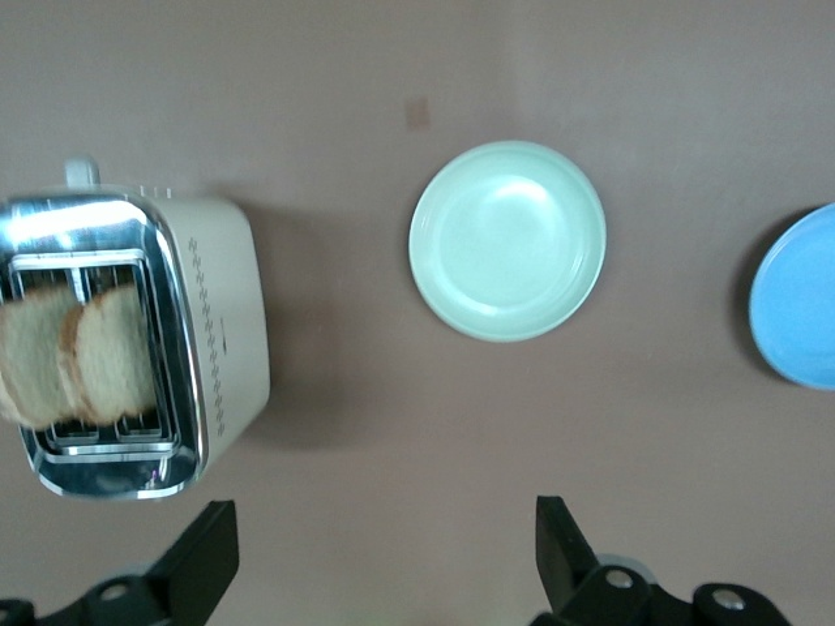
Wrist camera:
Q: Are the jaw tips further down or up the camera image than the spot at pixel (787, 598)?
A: up
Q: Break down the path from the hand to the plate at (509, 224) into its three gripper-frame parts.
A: 10.1 cm to the right; 12.7 cm up; 37.6 cm forward
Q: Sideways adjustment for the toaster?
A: 23.5 cm to the left
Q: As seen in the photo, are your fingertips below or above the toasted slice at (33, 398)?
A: below
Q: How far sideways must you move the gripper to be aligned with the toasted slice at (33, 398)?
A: 27.5 cm to the left
